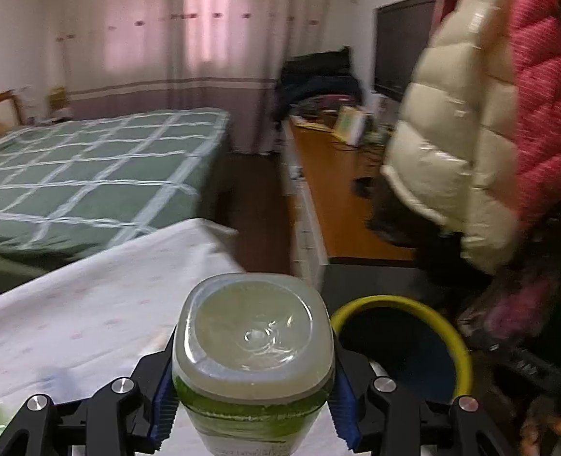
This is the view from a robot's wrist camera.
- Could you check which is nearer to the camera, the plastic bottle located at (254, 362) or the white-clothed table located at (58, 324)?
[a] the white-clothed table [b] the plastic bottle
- b
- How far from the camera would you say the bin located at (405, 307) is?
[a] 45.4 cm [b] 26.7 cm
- a
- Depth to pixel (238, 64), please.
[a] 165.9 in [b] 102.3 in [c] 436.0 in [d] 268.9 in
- b
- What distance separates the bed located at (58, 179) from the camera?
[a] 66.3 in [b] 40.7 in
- b
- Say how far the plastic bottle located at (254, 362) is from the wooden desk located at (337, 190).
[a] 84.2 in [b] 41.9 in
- b
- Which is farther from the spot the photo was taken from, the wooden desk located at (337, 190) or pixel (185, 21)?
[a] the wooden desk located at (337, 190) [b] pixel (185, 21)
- b
